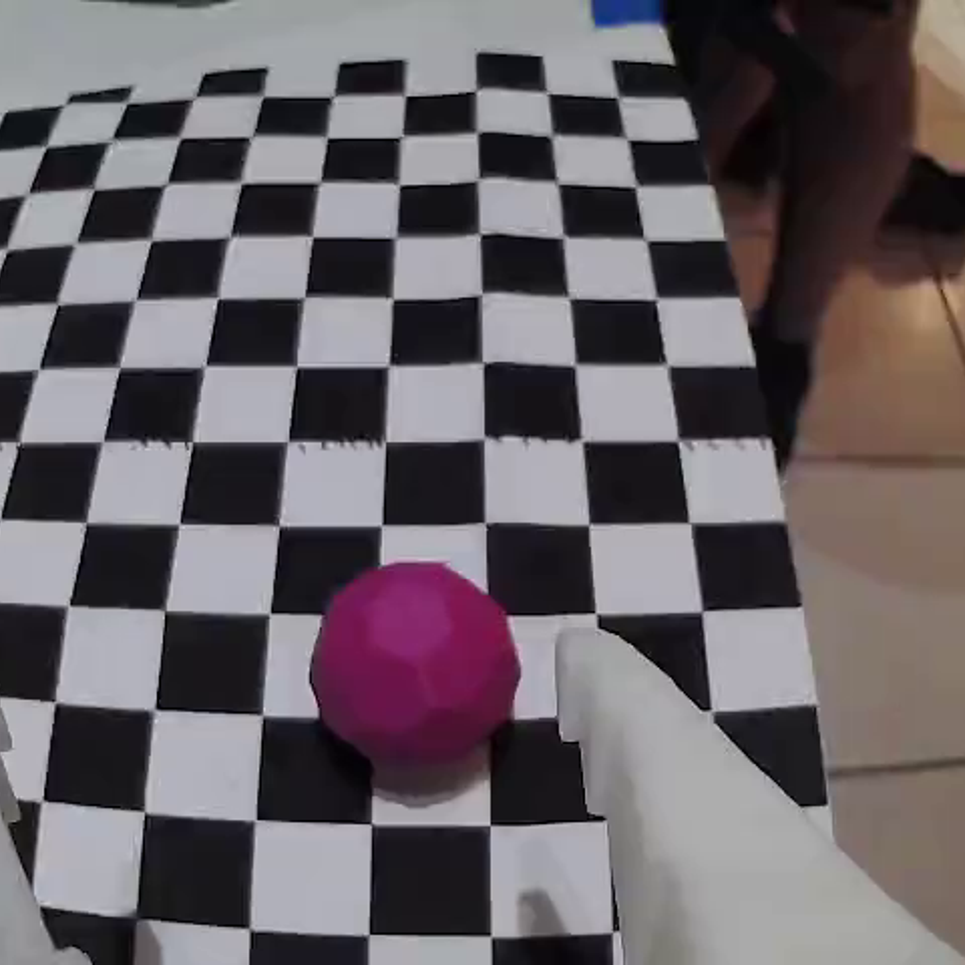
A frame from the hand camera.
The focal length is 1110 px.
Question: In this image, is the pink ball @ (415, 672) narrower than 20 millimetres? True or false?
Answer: False

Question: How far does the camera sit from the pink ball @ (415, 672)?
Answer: Around 16.2 centimetres

